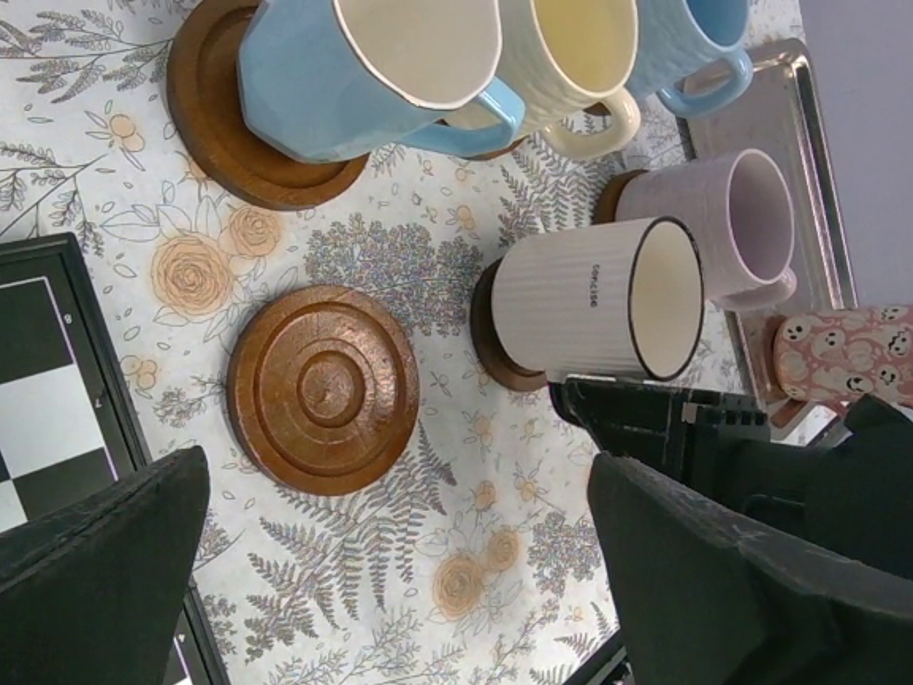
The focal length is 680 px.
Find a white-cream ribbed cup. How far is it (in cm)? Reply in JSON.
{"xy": [596, 292], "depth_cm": 34.8}
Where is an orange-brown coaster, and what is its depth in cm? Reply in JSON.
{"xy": [320, 387], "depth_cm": 35.5}
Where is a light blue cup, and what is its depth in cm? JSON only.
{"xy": [359, 67], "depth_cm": 24.1}
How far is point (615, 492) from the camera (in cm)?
13.6
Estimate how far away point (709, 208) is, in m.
0.435
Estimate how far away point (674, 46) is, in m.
0.426
